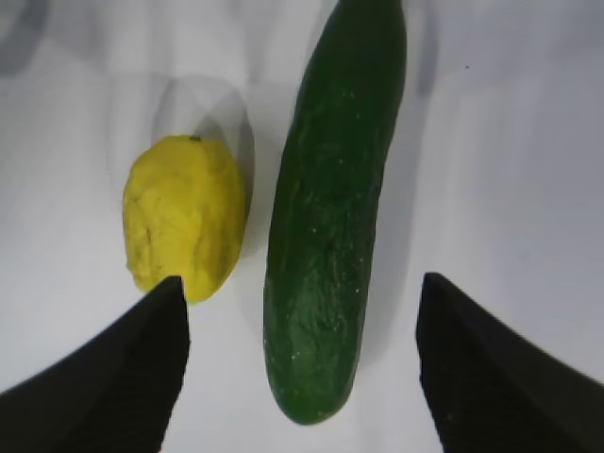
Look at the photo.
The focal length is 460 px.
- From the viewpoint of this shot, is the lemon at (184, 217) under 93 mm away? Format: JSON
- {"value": false}
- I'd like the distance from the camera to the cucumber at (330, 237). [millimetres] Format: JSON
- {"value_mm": 161}
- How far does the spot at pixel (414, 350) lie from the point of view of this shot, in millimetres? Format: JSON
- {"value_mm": 213}
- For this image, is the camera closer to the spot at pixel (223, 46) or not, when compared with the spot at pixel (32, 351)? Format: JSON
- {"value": true}
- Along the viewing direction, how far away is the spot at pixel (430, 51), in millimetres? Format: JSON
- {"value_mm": 182}
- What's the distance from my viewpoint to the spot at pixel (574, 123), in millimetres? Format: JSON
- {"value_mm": 182}
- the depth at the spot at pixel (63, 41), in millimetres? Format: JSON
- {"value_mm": 198}
